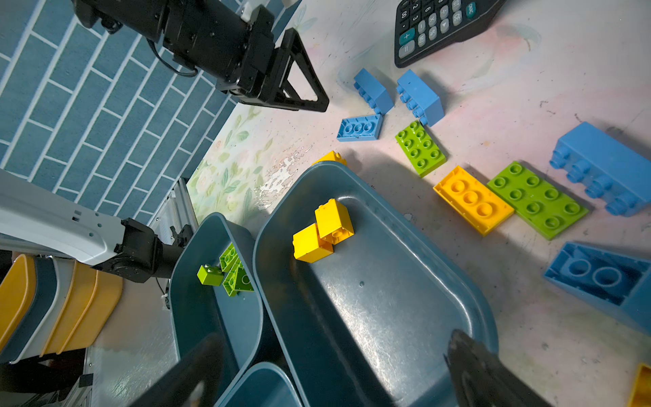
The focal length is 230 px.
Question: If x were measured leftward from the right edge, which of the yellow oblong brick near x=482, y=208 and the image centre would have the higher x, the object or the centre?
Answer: the centre

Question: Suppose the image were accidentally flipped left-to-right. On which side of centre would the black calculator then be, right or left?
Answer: left

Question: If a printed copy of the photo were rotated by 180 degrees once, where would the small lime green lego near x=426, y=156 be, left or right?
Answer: left

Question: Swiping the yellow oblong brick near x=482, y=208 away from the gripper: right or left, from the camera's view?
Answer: right

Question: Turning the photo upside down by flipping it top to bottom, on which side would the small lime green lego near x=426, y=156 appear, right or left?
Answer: right

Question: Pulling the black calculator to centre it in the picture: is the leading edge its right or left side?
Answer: left

